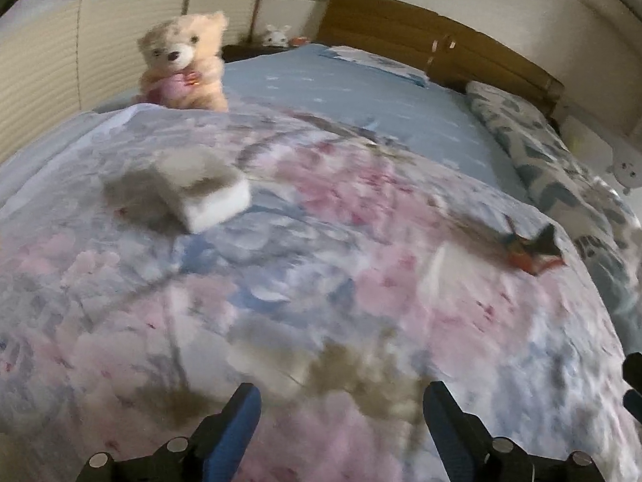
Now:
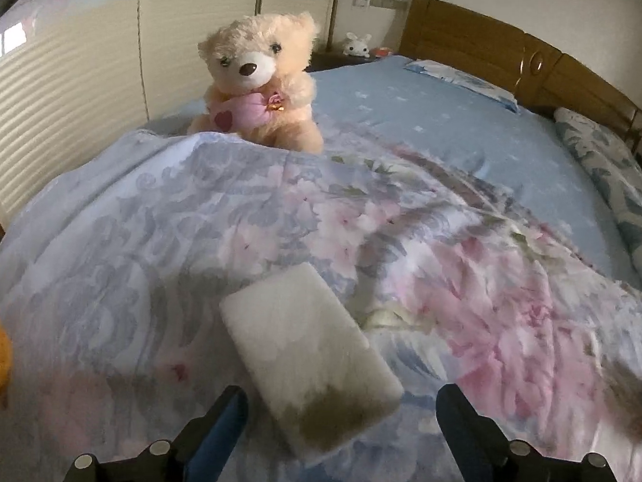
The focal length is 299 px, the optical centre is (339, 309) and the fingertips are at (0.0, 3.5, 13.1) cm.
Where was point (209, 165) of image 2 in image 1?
[144, 123]
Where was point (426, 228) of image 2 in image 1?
[290, 139]
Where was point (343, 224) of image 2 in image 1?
[232, 142]
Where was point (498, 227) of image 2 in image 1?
[352, 138]
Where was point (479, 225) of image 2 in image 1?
[336, 139]
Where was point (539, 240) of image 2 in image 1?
[395, 150]
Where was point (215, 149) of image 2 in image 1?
[148, 114]
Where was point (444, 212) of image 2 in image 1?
[308, 132]
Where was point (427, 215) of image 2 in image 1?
[293, 134]
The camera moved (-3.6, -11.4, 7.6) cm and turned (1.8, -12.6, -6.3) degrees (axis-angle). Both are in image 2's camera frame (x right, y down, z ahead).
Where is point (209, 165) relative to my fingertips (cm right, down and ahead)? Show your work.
In image 1: (144, 123)
Lens distortion: too large to triangulate
Depth: about 23.7 cm
Right of the camera: about -12.1 cm
Down from the camera: about -13.5 cm
From the fingertips = (right, down, depth) - fingertips = (-12.1, -13.5, 23.7) - (0.0, 3.5, 13.1) = (-12.1, -17.0, 10.6) cm
If I closed now, would that point be between the fingertips? no
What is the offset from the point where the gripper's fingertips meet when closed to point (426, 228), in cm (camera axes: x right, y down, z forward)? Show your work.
In image 1: (290, 139)
Lens distortion: too large to triangulate
Depth: about 21.8 cm
Right of the camera: about 6.8 cm
Down from the camera: about -6.2 cm
From the fingertips = (right, down, depth) - fingertips = (6.8, -6.2, 21.8) - (0.0, 3.5, 13.1) = (6.8, -9.7, 8.7) cm
If I closed now, would that point be between the fingertips? no
